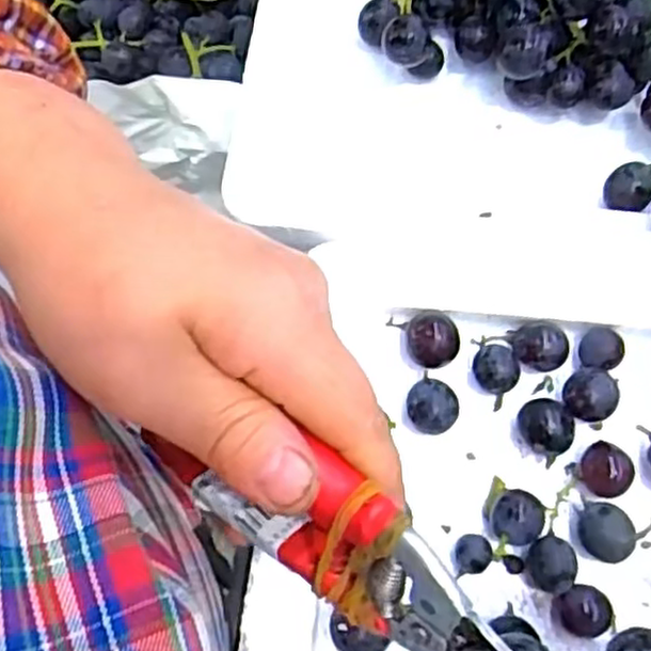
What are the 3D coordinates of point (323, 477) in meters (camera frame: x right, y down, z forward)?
(0.000, 0.040, 0.207)

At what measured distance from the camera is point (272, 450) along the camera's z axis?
0.203m

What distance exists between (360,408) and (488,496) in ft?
0.590

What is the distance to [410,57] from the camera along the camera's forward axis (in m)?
0.406

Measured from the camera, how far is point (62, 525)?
0.642 feet

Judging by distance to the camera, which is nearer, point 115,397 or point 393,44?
point 115,397

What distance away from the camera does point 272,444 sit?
0.203m

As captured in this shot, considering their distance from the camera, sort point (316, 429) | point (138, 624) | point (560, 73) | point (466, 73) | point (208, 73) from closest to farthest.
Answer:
1. point (138, 624)
2. point (316, 429)
3. point (560, 73)
4. point (466, 73)
5. point (208, 73)

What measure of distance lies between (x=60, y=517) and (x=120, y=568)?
2.1 centimetres

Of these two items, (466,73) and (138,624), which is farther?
(466,73)

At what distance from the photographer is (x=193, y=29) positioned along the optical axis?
0.605 metres

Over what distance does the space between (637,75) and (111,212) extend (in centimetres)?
30.8

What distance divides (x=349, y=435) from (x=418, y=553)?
0.113 ft

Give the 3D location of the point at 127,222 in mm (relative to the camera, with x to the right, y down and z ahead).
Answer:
(-52, -27, 205)

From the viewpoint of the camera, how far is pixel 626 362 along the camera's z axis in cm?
37.1

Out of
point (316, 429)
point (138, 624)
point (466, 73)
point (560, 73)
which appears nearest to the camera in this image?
point (138, 624)

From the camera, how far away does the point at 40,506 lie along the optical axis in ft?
0.644

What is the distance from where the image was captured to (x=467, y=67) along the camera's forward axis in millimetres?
445

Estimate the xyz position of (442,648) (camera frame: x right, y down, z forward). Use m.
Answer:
(0.031, 0.085, 0.209)

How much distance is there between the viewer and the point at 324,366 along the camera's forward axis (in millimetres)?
201

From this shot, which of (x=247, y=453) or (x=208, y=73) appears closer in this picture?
(x=247, y=453)

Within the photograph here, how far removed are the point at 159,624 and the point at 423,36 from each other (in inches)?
12.77

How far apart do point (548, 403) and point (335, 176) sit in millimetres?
229
